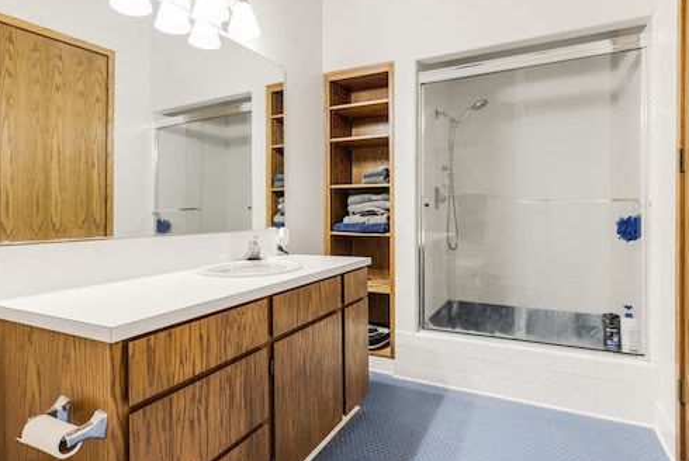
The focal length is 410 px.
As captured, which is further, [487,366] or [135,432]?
[487,366]

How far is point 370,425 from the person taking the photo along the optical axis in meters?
2.08

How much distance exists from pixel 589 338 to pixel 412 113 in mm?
1686

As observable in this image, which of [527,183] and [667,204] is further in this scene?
[527,183]

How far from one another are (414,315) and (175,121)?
5.94ft

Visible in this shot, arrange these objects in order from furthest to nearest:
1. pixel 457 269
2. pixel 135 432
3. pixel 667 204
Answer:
1. pixel 457 269
2. pixel 667 204
3. pixel 135 432

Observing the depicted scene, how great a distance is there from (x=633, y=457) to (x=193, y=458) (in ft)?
6.12

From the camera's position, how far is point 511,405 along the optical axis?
2.33 meters

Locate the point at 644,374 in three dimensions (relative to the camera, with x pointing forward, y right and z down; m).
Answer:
(2.11, 1.50, 0.72)

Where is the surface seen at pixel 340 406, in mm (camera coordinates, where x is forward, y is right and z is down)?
(1933, -19, 820)

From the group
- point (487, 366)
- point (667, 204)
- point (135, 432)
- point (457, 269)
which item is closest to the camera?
point (135, 432)

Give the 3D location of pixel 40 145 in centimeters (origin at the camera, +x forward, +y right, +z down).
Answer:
(125, -97, -27)

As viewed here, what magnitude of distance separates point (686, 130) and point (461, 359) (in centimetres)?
160

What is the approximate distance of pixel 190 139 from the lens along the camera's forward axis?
178cm

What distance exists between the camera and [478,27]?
2.39 metres

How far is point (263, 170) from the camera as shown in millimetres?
2262

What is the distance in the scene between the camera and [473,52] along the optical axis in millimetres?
2456

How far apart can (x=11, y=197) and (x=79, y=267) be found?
30cm

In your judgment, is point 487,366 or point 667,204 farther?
point 487,366

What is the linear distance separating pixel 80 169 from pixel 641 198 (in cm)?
261

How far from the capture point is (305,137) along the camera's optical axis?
8.73ft

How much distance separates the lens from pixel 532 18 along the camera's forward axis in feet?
7.42

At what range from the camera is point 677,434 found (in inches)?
69.2
